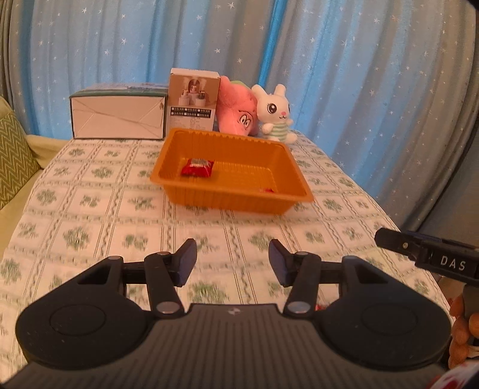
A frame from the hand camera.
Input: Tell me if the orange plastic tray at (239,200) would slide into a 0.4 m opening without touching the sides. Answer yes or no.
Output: yes
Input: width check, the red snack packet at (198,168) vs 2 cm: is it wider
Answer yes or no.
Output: yes
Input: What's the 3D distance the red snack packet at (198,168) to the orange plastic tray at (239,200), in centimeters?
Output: 12.7 cm
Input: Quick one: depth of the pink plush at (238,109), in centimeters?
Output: 60.8 cm
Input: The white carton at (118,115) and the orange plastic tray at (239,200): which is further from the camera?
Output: the white carton
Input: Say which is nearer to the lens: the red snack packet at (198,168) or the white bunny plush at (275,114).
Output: the red snack packet
